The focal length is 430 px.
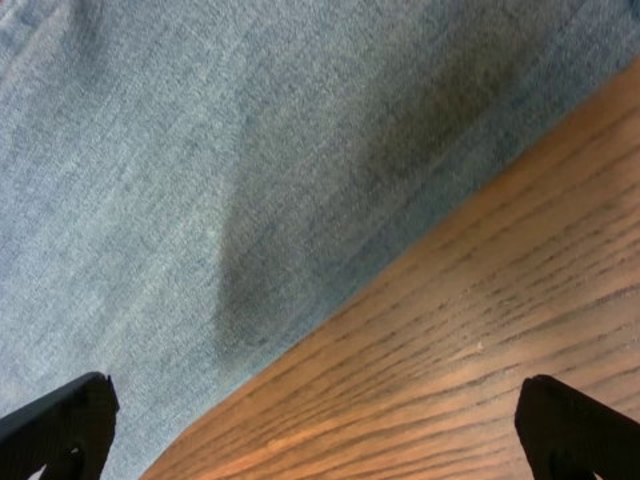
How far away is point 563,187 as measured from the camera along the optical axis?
128mm

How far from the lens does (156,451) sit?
0.711 feet

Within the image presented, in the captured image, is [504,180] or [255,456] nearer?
[504,180]

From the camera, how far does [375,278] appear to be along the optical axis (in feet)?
0.50

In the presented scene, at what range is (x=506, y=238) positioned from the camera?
137 mm

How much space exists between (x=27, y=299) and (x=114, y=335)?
48mm

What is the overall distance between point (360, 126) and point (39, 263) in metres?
0.16

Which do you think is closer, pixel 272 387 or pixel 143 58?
pixel 143 58

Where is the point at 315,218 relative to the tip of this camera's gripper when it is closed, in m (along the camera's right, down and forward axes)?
(-0.001, -0.042, 0.056)

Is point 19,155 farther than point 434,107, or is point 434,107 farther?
point 19,155

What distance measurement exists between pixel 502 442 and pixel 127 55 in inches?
7.72

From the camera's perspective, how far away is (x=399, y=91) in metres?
0.13

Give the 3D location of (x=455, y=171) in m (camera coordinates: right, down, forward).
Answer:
(0.042, -0.021, 0.134)

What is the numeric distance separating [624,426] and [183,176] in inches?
5.65

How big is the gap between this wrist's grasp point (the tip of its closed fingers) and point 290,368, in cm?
8.5

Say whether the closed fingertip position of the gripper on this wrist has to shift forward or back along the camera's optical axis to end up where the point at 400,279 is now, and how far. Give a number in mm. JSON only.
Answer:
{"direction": "forward", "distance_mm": 57}

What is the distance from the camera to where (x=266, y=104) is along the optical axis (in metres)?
0.14

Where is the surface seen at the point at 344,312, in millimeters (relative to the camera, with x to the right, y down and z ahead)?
(9, 27, 162)

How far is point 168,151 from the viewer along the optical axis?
0.16 meters

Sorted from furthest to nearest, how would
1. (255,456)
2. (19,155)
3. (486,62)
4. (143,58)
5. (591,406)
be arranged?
(255,456)
(19,155)
(143,58)
(486,62)
(591,406)

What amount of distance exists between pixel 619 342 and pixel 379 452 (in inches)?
3.96

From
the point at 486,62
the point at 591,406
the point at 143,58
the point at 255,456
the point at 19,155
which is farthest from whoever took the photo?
the point at 255,456

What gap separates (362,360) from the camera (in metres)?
0.17

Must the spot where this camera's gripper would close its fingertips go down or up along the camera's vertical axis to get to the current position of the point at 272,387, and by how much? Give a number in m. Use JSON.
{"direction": "down", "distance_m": 0.028}

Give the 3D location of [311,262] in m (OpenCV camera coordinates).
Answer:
(-0.003, 0.008, 0.158)

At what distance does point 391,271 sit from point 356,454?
88mm

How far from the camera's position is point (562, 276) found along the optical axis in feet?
0.45
